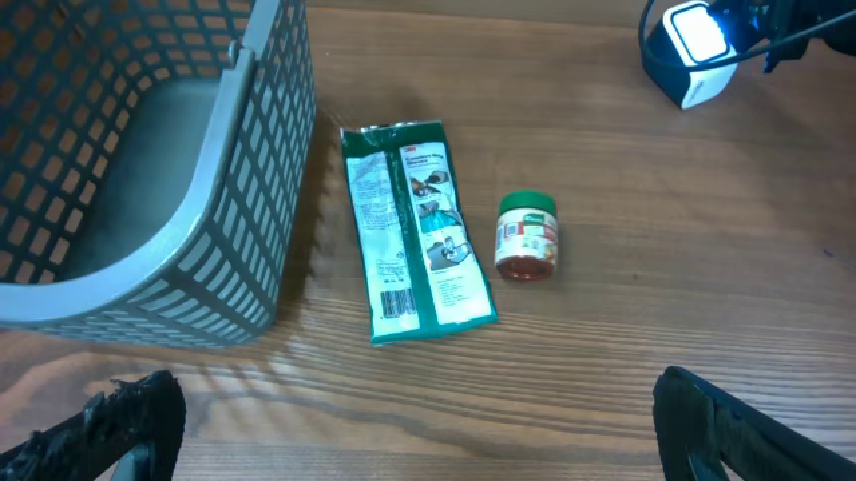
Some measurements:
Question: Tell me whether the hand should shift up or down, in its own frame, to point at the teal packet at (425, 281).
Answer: Down

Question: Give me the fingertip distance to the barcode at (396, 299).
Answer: About 380 mm

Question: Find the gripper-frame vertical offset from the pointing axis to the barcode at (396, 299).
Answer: Down: 193 mm

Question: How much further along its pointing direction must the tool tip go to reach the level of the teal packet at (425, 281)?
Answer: About 344 mm

